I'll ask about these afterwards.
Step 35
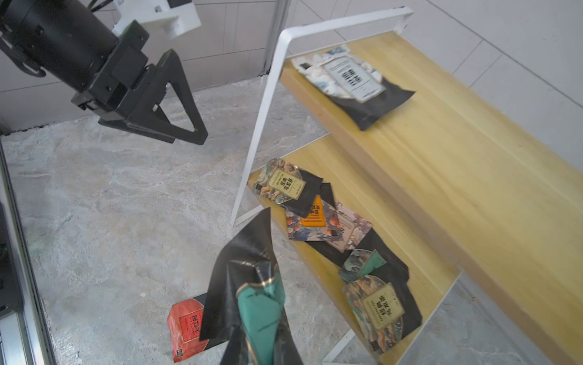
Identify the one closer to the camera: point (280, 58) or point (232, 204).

point (280, 58)

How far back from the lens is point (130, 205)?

0.445 meters

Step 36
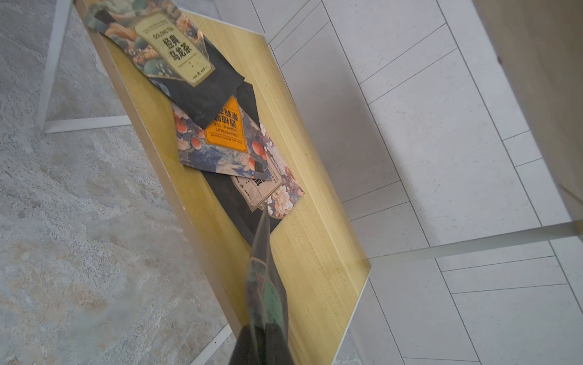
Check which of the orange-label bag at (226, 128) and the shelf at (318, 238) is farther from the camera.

the shelf

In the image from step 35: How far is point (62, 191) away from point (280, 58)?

0.493 meters

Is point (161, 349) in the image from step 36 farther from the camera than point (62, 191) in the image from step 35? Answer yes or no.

no

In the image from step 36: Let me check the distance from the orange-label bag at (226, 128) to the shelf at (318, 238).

0.126 meters

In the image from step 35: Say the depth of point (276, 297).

0.088 meters

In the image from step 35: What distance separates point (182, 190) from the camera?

0.499 meters

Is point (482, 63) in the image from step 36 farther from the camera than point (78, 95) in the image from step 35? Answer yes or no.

yes

